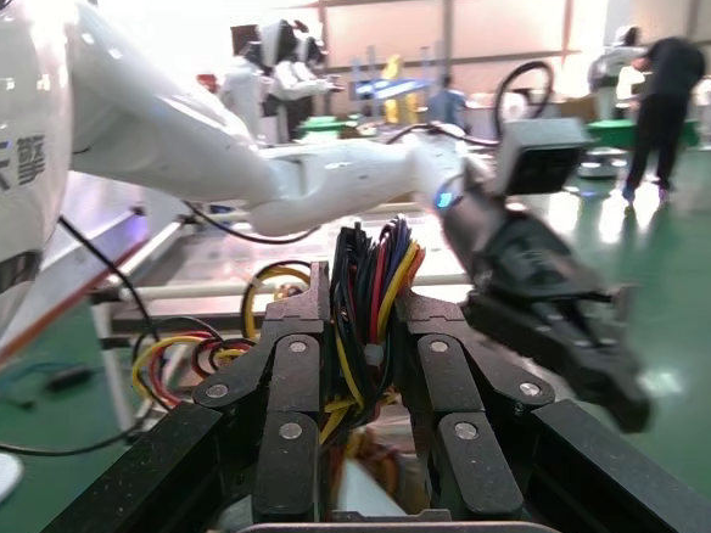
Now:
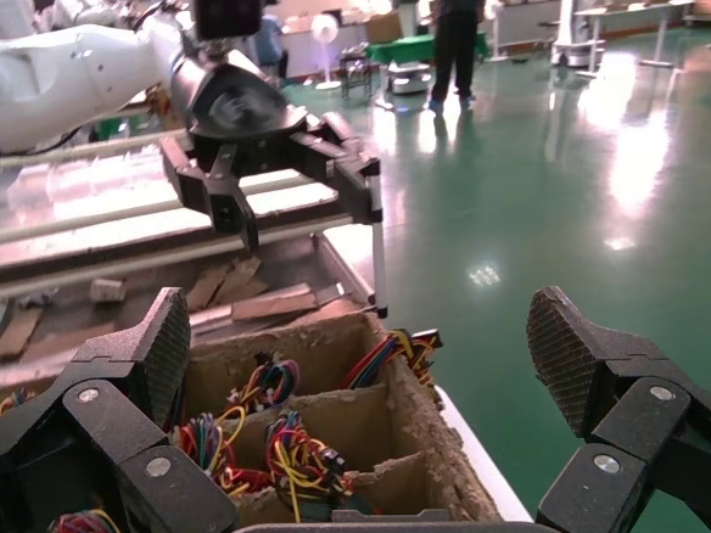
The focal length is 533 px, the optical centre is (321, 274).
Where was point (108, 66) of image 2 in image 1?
[370, 176]
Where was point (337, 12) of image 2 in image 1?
[527, 91]
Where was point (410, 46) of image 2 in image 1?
[607, 131]
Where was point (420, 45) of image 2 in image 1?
[617, 131]
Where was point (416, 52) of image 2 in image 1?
[614, 138]
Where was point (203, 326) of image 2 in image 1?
hidden
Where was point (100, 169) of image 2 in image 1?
hidden
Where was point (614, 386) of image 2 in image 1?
on the gripper
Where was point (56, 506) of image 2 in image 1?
on the gripper
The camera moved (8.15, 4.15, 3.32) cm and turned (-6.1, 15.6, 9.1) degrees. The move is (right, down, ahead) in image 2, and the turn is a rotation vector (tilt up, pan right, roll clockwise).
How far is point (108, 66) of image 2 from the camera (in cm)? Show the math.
In image 1: (370, 176)
Lens distortion: small
Without the rotation = (370, 176) rotated by (6.1, -15.6, -9.1) degrees = (202, 119)
Shift in x = 202 - 108 = 94 px
Pixels from centre = 202 - 321 = -119 px
Depth = (focal length * move right - pixels from centre * move ahead) / shift = (533 * 8.15 - (-119) * 3.32) / 94 = (4343.95 - (-395.08)) / 94 = 4739.03 / 94 = 50.4 cm
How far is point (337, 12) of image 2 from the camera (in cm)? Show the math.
In image 1: (527, 91)
Lens distortion: small
Without the rotation = (527, 91) rotated by (6.1, -15.6, -9.1) degrees = (344, 19)
Shift in x = 344 - 337 = 7 px, too small to triangulate
Depth ~ 477.5 cm
